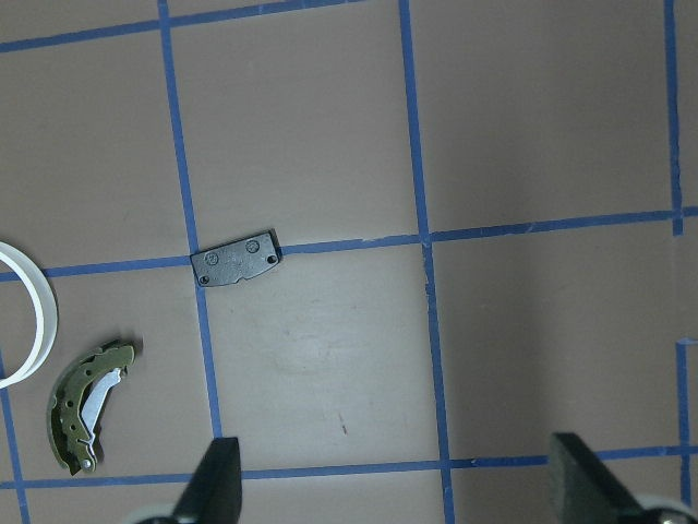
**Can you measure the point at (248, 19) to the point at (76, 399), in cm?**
Best guess: 42.8 cm.

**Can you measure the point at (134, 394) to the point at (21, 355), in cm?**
Best guess: 13.4 cm.

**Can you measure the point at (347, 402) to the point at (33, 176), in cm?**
Best guess: 40.6 cm.

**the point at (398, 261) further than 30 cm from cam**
yes

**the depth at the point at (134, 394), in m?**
Roughly 0.546 m.

